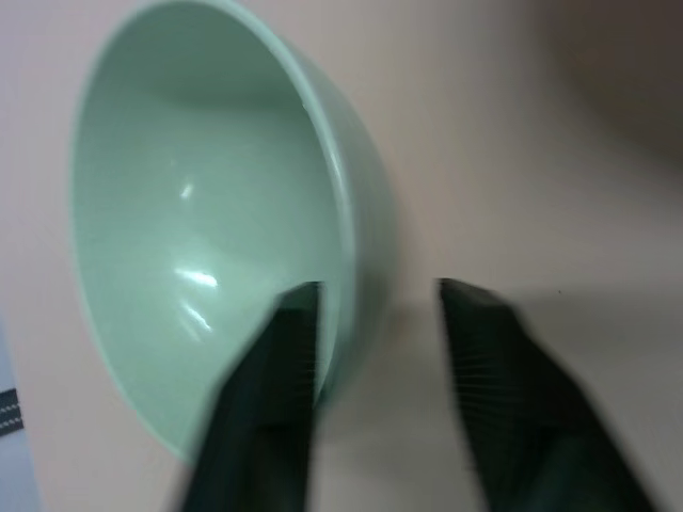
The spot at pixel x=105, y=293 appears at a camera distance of 164 millimetres.
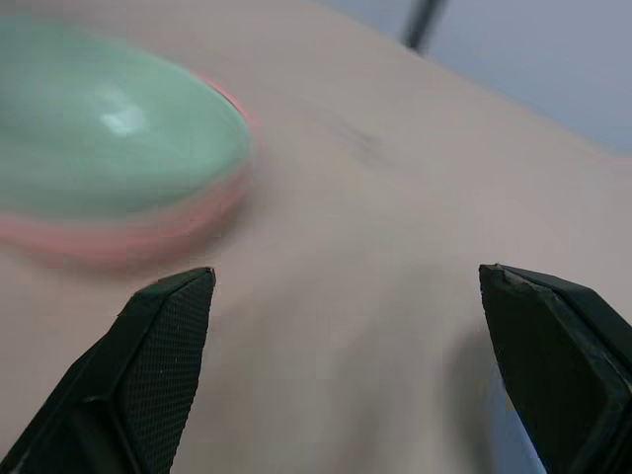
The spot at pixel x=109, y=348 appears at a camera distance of 63 millimetres.
